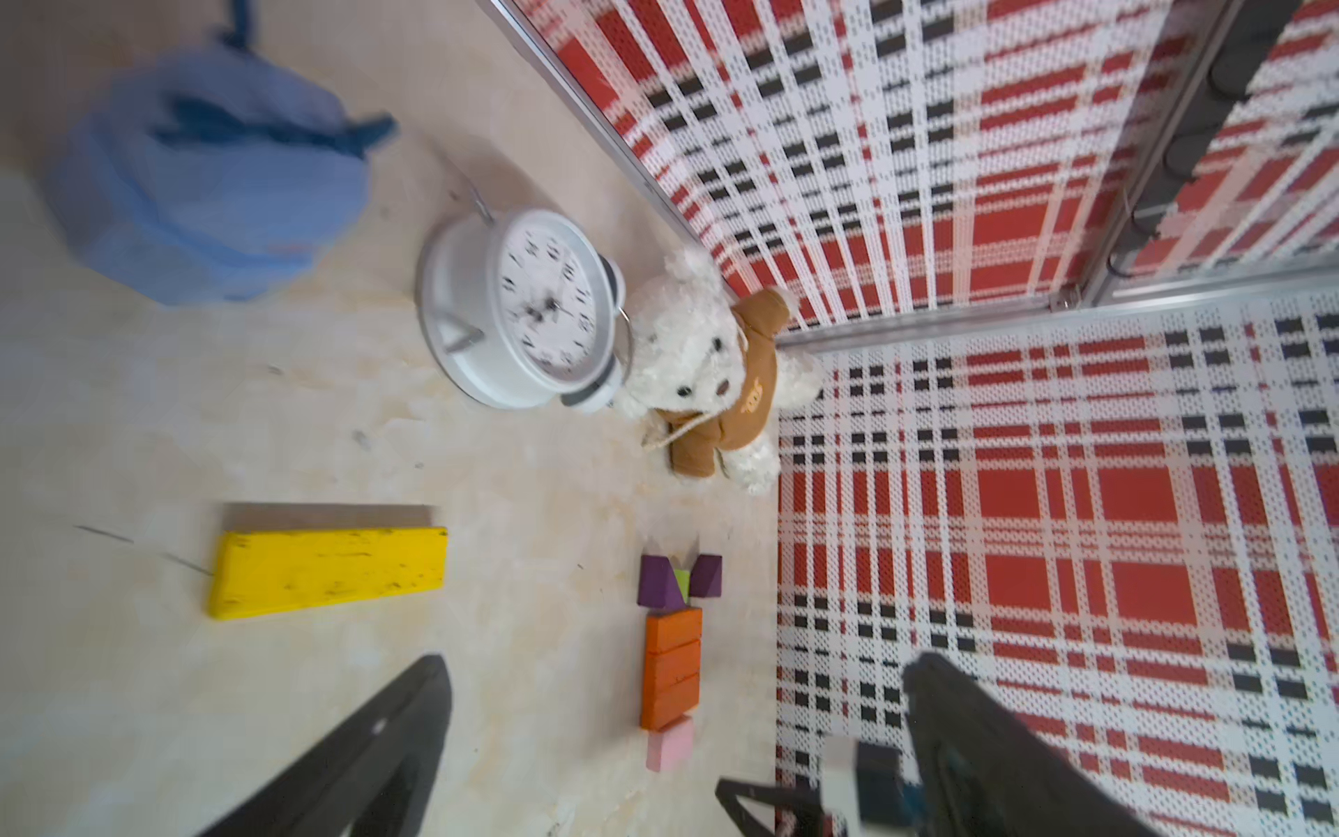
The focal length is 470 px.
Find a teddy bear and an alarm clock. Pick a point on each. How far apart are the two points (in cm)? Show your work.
Teddy bear: pixel (708, 370), depth ≈ 38.5 cm
Alarm clock: pixel (523, 294), depth ≈ 27.0 cm
Difference across the image ≈ 11.9 cm
Depth difference = 38.5 - 27.0 = 11.5 cm
Distance = √(difference across the image² + depth difference²) = √(11.9² + 11.5²) = 16.5 cm
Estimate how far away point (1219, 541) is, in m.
0.57
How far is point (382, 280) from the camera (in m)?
0.24
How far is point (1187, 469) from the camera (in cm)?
59.7
